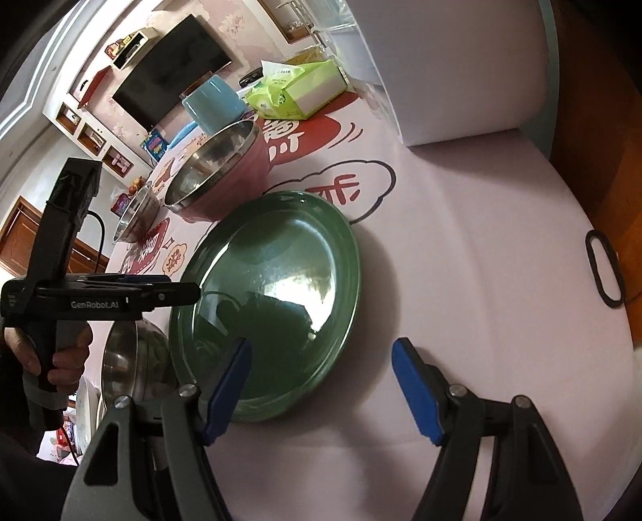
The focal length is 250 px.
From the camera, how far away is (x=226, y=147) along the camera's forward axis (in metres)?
0.233

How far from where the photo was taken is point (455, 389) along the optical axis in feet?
0.236

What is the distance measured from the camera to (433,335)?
0.121m

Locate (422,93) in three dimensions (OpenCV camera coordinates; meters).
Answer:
(0.067, -0.123, 0.121)

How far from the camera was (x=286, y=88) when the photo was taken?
247 millimetres

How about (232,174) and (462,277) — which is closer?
(462,277)

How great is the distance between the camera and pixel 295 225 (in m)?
0.191

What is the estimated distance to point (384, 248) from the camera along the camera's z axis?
15.8cm

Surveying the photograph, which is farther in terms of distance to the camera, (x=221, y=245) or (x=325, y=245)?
(x=221, y=245)

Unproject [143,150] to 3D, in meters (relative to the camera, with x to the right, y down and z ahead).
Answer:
(-1.903, -1.327, 1.824)

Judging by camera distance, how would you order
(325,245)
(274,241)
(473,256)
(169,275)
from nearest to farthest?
1. (473,256)
2. (325,245)
3. (274,241)
4. (169,275)

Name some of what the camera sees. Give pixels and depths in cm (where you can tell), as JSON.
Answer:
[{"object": "light-blue cylindrical container", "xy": [212, 104], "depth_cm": 37.8}, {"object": "small stainless-steel bowl", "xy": [132, 360]}]

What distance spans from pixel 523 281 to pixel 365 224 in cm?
11.5

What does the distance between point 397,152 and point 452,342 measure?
6.39 inches

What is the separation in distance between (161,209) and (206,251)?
304 millimetres

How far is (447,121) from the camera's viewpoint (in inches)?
5.51

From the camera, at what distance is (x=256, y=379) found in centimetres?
14.8

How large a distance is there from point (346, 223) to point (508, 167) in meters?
0.141
